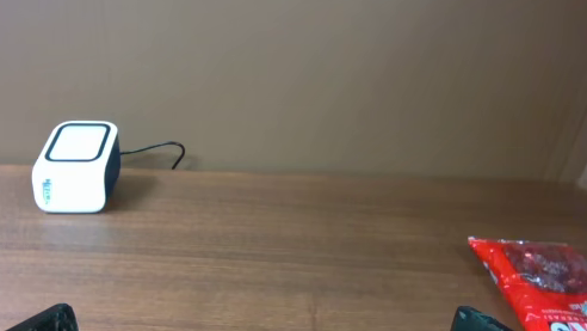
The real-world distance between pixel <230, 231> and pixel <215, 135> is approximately 20.9 cm.
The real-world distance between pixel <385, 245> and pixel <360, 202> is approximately 10.7 cm.
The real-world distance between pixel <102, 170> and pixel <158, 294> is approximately 19.7 cm.
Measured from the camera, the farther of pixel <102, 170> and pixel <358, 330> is pixel <102, 170>.
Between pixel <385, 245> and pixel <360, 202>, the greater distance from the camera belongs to pixel <360, 202>.
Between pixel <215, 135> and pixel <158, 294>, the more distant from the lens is pixel <215, 135>.
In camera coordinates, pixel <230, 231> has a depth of 46.5 cm.
